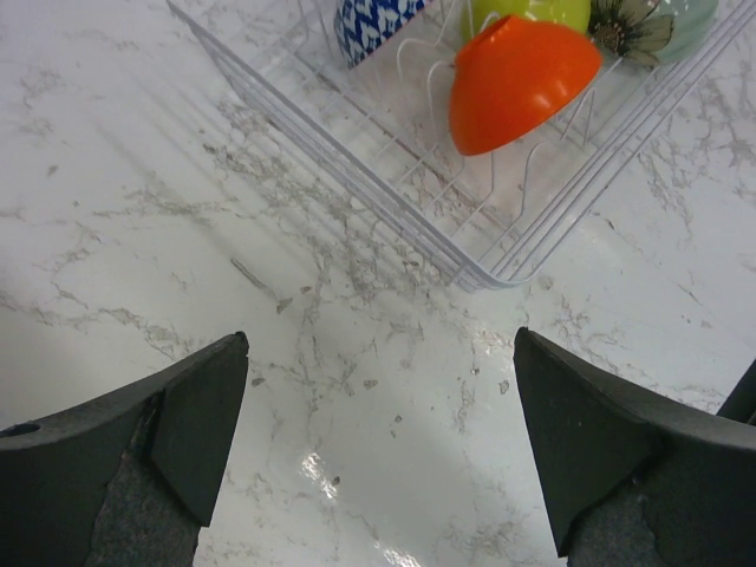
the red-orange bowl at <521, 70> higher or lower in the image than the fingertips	Higher.
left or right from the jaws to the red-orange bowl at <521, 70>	Right.
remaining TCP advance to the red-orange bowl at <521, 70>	0.20 meters.
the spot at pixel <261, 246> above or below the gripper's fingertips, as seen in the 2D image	Above.
